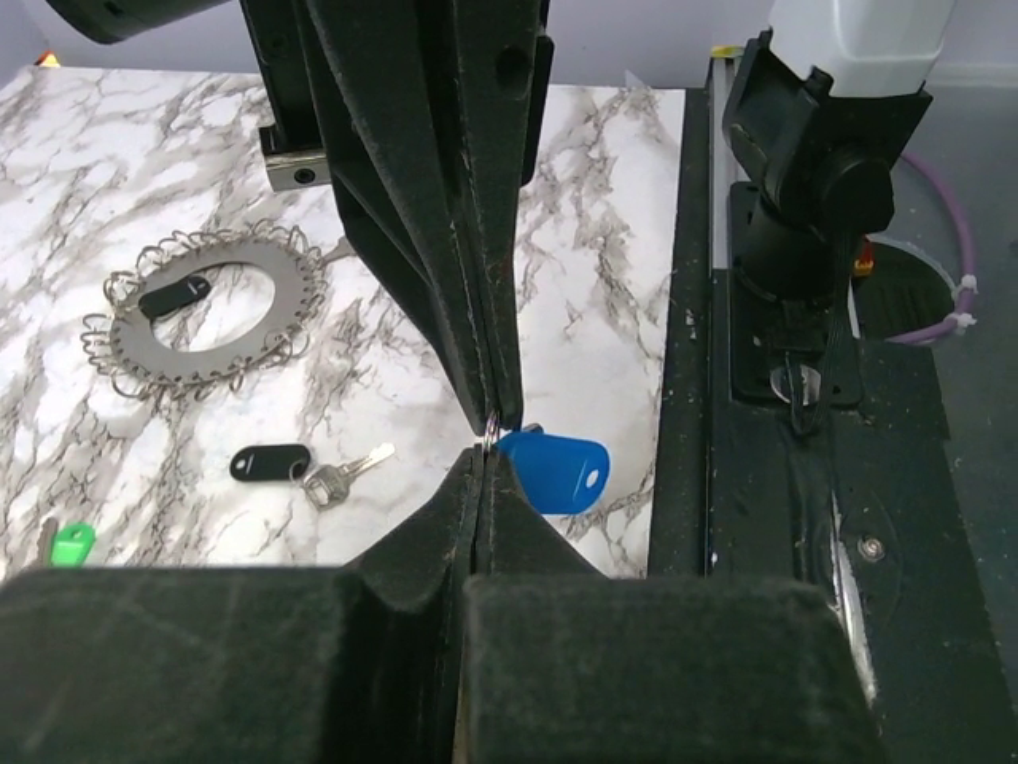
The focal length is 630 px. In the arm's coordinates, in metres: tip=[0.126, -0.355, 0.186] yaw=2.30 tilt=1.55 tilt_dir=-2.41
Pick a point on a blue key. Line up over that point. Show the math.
Blue key: pixel (560, 470)
Spot straight below the gripper: (526, 665)
Gap right in the picture ≈ 0.017 m
Gap up in the picture ≈ 0.007 m
Picture right, in the arm's axes = (cos(yaw), sin(yaw)) = (cos(2.30), sin(2.30)) = (-0.666, 0.746)
Picture up, in the arm's axes = (-sin(yaw), cos(yaw)) = (-0.746, -0.666)
Move = gap right * picture right + gap up * picture up = 0.017 * (-0.666, 0.746) + 0.007 * (-0.746, -0.666) = (-0.017, 0.008) m
New position = tip + move = (0.126, -0.355) + (-0.017, 0.008) = (0.109, -0.347) m
Distance to move = sqrt((-0.017)^2 + 0.008^2) = 0.019 m
Lined up to begin with (within 0.02 m)? 0.019 < 0.02, so yes
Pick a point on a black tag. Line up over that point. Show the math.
Black tag: pixel (256, 462)
Spot straight below the gripper: (526, 665)
Gap right in the picture ≈ -0.151 m
Gap up in the picture ≈ 0.109 m
Picture right, in the arm's axes = (cos(yaw), sin(yaw)) = (cos(2.30), sin(2.30)) = (-0.666, 0.746)
Picture up, in the arm's axes = (-sin(yaw), cos(yaw)) = (-0.746, -0.666)
Move = gap right * picture right + gap up * picture up = -0.151 * (-0.666, 0.746) + 0.109 * (-0.746, -0.666) = (0.019, -0.185) m
New position = tip + move = (0.126, -0.355) + (0.019, -0.185) = (0.145, -0.540) m
Distance to move = sqrt(0.019^2 + (-0.185)^2) = 0.186 m
Lined up to begin with (within 0.02 m)? 0.186 >= 0.02, so no
